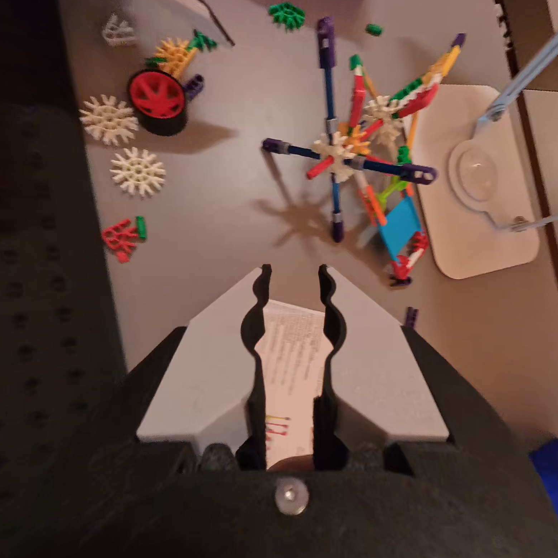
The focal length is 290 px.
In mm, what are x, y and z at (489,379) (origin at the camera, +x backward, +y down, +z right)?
(-309, 115, 240)

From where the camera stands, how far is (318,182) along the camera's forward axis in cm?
29.0

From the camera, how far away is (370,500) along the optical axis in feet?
0.150

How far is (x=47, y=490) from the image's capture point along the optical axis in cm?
5.4

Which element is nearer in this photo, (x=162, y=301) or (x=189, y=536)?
(x=189, y=536)

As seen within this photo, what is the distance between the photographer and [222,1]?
0.950ft

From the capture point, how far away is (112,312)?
0.224 meters

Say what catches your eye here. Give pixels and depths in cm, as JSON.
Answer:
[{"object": "rod-and-connector model", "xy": [357, 153], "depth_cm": 22.9}, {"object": "booklet", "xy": [294, 343], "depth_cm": 25.5}, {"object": "grey tabletop", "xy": [249, 249], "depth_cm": 26.2}, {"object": "white base plate", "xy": [473, 249], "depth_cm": 32.5}]

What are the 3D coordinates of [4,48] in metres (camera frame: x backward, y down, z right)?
(-0.219, -0.155, -0.186)

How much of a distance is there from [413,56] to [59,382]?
1.537 feet

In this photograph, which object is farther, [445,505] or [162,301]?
[162,301]

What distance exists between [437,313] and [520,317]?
125mm

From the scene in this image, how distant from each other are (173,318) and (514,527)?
0.756 feet

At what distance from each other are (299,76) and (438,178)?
184 millimetres

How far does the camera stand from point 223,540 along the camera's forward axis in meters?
0.042

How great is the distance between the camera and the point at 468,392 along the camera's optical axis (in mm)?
68

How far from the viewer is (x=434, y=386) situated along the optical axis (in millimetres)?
70
